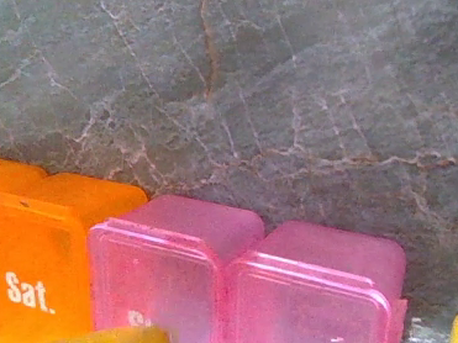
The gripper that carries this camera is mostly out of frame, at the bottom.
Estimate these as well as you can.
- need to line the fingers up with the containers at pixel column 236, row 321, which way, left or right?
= left
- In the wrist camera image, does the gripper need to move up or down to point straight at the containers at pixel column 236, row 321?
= up
